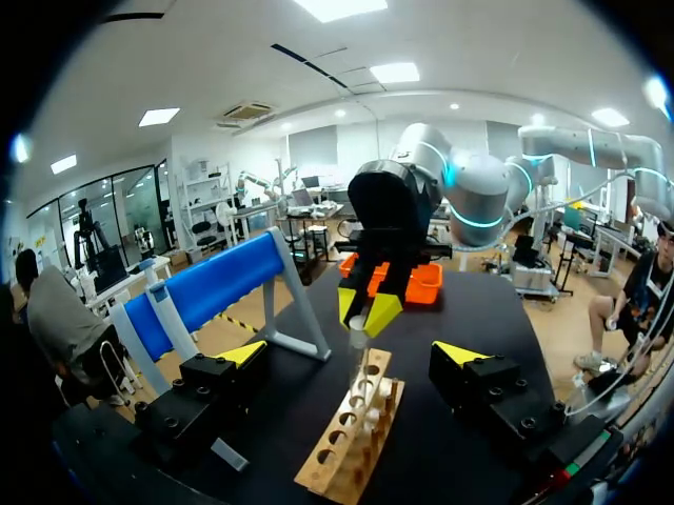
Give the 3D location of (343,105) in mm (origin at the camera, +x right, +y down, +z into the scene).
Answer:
(-73, -2999, 3485)

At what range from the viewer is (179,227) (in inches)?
144.40

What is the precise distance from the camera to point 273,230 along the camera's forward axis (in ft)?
1.178

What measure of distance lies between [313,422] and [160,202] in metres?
6.017

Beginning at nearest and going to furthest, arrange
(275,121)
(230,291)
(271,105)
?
(230,291) < (271,105) < (275,121)

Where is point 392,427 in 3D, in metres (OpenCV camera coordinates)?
(0.070, 0.259, 0.278)

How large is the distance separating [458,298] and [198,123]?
4741mm

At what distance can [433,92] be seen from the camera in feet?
8.579

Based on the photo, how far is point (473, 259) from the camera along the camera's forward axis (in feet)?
8.887

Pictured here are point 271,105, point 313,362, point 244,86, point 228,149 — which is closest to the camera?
point 313,362

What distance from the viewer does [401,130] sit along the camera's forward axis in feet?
14.678

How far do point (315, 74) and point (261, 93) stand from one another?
931mm

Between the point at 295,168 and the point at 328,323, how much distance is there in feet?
11.177

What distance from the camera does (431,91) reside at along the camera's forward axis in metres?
2.622

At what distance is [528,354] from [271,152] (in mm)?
6562

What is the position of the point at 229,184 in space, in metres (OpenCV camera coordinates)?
(-2.631, -1.749, 4.246)

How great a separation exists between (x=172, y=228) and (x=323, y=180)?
13.942 feet

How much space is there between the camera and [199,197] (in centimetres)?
380.1

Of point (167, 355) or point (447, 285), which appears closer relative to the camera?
point (447, 285)

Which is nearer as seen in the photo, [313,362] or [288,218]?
[313,362]

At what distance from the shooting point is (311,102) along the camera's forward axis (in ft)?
10.966

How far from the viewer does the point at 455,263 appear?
8.537 feet
